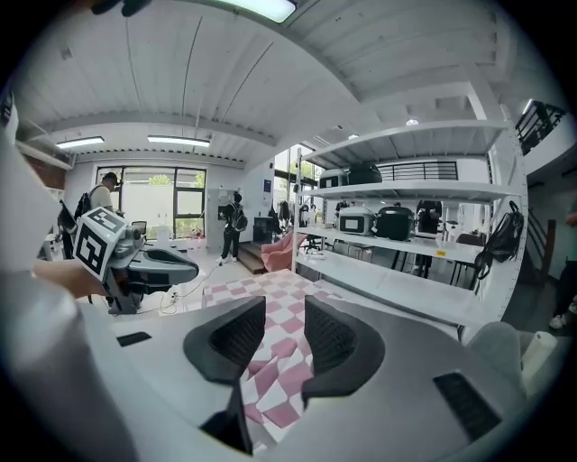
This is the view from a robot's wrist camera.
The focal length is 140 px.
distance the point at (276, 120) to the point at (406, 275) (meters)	3.0
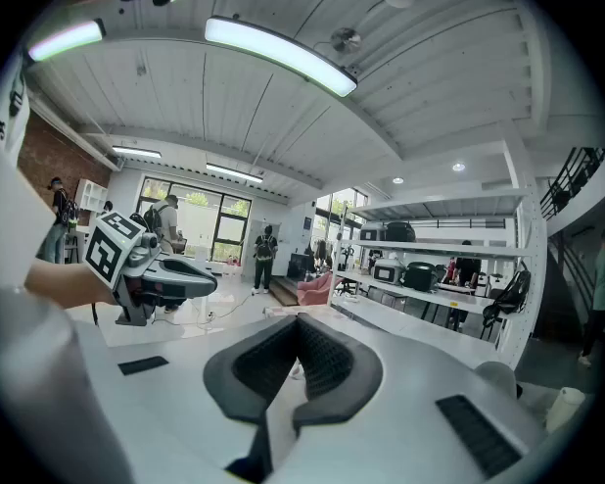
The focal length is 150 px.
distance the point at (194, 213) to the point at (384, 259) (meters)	4.8
